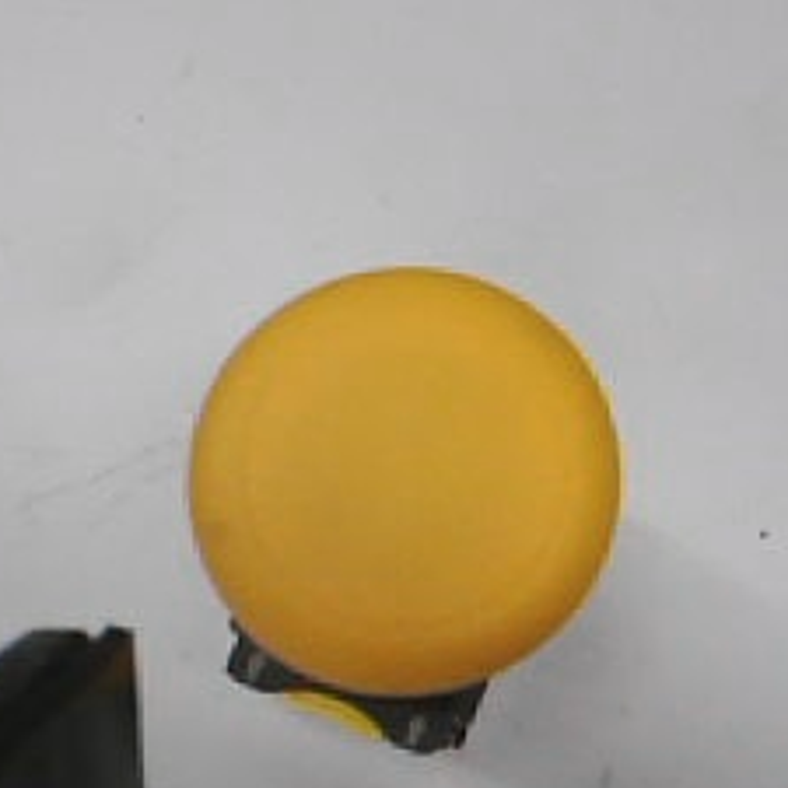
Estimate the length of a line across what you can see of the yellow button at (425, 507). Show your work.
Physical span ≈ 3.8 cm
Endpoints: (202, 416), (597, 578)
Span in pixels = √((597 − 202)² + (578 − 416)²) = 427 px
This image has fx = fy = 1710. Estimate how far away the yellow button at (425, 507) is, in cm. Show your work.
Distance = focal length × physical span / span in pixels = 1710 × 3.8 / 427 = 15.2 cm
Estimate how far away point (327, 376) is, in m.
0.154
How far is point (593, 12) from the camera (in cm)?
25.2
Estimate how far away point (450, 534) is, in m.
0.152
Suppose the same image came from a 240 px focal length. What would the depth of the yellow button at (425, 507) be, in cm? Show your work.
Distance = focal length × physical span / span in pixels = 240 × 3.8 / 427 = 2.1 cm
